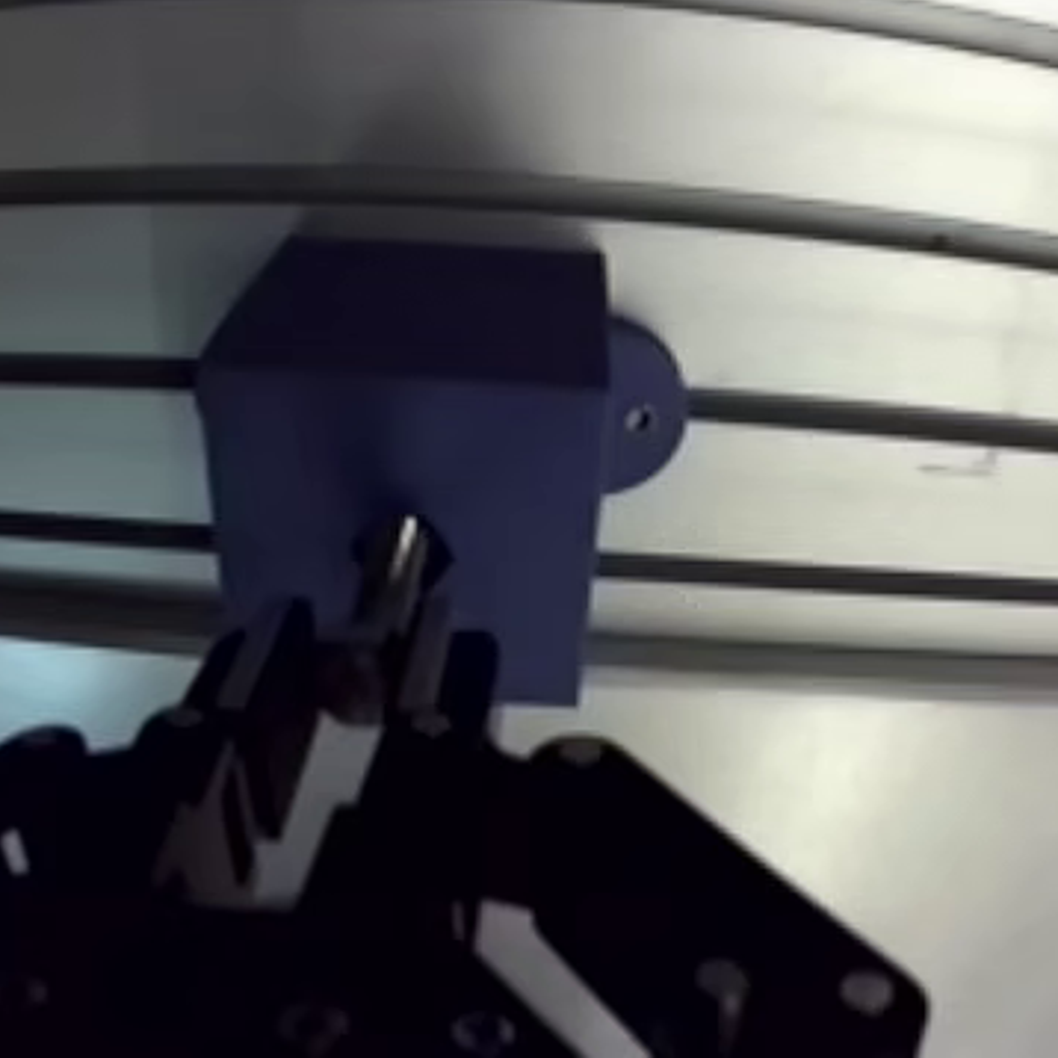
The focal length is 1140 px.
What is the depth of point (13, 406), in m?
0.277
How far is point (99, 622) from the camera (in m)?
0.310
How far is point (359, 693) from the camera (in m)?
0.170
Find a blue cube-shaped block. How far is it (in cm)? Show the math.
Pixel: (406, 364)
Endpoints: (209, 458), (602, 478)
Apparent span = sqrt((602 - 209)^2 + (478 - 458)^2) = 394 px
Physical span ≈ 7.3 cm
Depth = focal length * physical span / apparent span = 1140 * 7.3 / 394 = 21.1 cm
